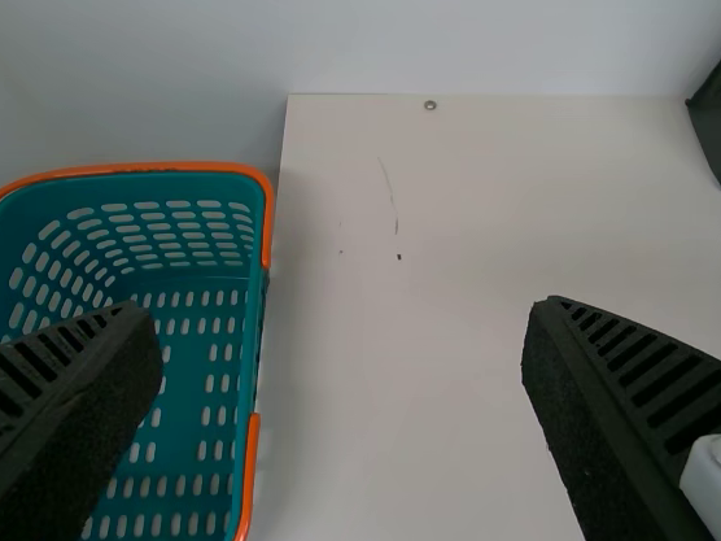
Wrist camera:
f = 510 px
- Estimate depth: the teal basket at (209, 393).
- Around 61.3 centimeters.
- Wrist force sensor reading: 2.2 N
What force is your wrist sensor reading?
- My wrist force sensor is reading 2.2 N.
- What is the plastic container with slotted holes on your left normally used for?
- It is normally used for holding or carrying things such as laundry or household items.
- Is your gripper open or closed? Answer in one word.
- Open
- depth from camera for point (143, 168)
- Around 54.3 centimeters.
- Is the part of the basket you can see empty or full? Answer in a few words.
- It looks empty.
